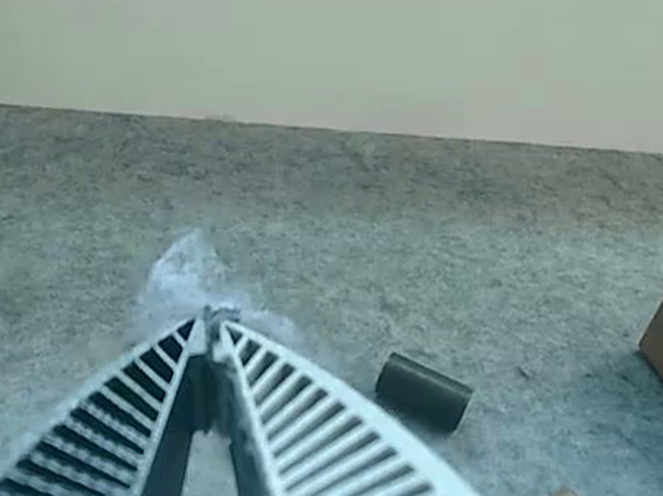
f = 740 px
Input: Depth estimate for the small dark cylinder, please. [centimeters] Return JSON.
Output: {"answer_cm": 29.0}
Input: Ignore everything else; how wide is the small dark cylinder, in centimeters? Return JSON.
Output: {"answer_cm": 1.9}
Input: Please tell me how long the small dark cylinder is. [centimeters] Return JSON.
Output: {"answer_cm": 3.3}
